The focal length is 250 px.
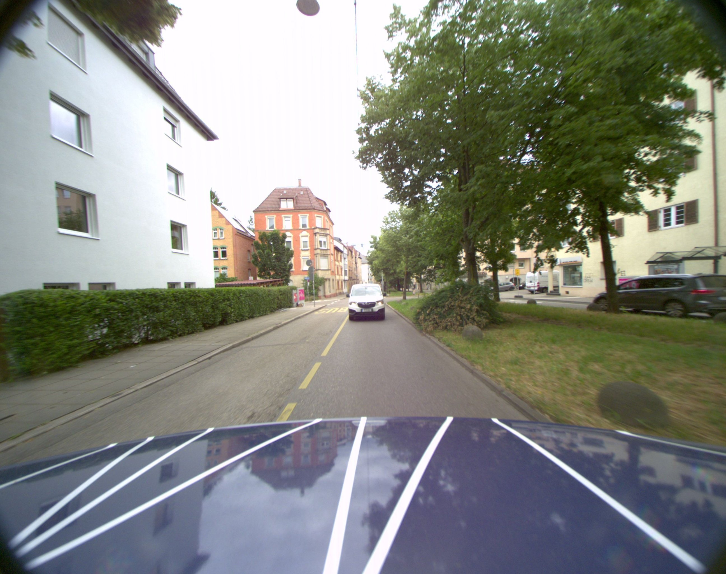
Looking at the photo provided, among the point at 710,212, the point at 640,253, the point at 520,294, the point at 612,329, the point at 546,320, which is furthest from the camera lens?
the point at 520,294

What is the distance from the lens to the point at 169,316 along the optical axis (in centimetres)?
827

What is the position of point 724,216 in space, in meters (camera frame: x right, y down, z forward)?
(18.41, -3.72, 13.02)

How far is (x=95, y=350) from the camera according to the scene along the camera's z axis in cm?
638

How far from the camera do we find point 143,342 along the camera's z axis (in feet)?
26.0

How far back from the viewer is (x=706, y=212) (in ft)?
45.0

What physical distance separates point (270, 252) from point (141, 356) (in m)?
17.6

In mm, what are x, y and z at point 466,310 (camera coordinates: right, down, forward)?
(3126, 634, 7819)

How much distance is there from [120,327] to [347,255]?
58.6m

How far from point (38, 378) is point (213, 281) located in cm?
1164

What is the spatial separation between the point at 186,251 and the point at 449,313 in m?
13.9

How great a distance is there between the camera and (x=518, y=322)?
8.59m

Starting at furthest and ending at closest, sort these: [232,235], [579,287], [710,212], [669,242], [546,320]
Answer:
[232,235], [579,287], [669,242], [710,212], [546,320]

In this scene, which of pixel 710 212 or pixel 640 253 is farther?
pixel 640 253

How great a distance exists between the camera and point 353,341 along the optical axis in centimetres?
801

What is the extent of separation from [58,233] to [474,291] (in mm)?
13189

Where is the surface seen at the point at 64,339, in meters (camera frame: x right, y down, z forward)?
(-6.29, 1.05, 5.34)

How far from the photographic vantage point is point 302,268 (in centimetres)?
3936

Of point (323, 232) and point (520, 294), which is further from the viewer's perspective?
point (323, 232)

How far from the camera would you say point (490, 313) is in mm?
7731

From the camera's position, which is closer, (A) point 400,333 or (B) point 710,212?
(A) point 400,333

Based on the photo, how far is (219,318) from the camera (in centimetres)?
1109

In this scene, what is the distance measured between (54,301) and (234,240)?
3706cm
